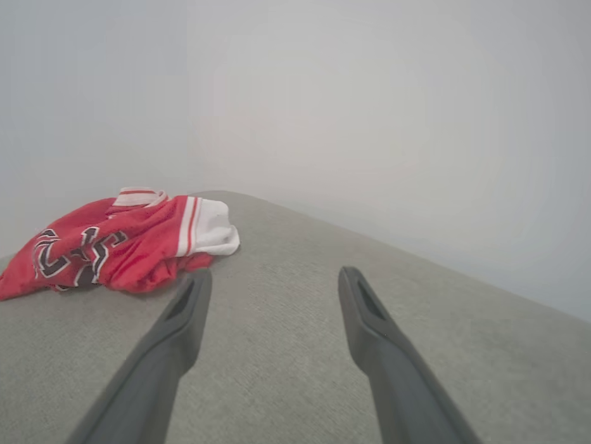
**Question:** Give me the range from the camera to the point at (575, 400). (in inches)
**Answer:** 9.6in, roughly.

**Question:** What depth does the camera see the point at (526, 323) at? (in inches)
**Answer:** The camera is 12.6in from the point at (526, 323).

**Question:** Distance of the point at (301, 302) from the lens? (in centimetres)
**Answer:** Somewhere near 31.1cm.

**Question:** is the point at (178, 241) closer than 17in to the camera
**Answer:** Yes.

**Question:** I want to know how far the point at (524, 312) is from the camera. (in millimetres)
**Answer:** 335mm or so.

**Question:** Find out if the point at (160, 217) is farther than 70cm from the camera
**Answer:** No.

